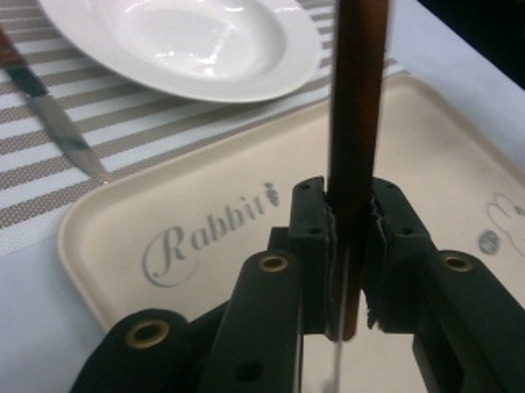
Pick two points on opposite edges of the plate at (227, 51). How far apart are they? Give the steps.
Real span ~ 18.2 cm
Edges: (82, 50), (320, 50)
Span in pixels = 320 - 82 = 238 px
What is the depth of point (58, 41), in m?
0.26
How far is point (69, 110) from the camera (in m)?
0.23
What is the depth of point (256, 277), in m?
0.07
